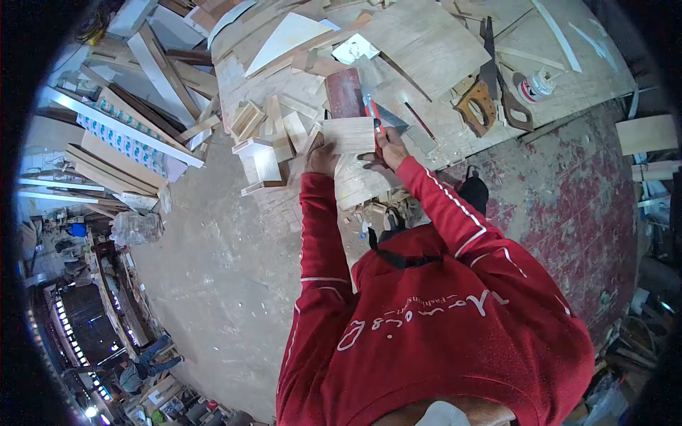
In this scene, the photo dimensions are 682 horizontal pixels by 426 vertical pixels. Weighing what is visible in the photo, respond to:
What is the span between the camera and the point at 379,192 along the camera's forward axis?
23.16 inches

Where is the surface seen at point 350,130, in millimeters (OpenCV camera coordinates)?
(-7, -203, 465)

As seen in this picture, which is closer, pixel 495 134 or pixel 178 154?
pixel 495 134

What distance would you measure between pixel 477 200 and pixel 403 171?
0.81 m

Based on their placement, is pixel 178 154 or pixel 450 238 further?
pixel 178 154

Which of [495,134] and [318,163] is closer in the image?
[318,163]

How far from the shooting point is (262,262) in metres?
1.50

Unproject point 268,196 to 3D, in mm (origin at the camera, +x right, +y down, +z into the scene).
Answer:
(-268, -77, 656)

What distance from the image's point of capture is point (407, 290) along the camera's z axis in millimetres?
305

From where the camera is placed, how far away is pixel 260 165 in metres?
0.63

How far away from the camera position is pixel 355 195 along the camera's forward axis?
0.61m

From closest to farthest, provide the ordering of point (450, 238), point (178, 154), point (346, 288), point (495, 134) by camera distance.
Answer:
point (450, 238) → point (346, 288) → point (495, 134) → point (178, 154)

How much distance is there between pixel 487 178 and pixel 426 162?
2.530 ft

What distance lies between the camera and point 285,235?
0.66 meters

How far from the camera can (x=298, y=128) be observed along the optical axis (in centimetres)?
57.1

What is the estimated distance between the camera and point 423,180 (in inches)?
15.77

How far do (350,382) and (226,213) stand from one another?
70.18 inches

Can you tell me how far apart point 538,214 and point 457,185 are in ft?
2.07

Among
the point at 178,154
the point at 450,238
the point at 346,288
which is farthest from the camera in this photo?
the point at 178,154

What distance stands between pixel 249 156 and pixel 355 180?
0.36m

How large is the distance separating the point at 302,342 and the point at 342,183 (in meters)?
0.44

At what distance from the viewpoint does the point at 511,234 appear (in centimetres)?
108.2

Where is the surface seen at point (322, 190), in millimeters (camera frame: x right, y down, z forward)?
(-60, -57, 420)
